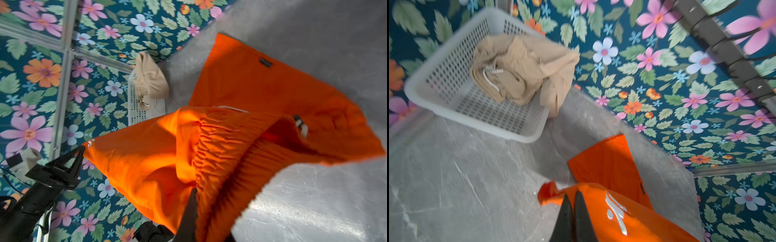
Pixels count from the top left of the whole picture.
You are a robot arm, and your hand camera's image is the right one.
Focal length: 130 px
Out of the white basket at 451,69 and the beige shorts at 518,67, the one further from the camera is the beige shorts.
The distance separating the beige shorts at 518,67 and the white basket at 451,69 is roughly 0.158 m.
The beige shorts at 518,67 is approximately 0.204 m in width.
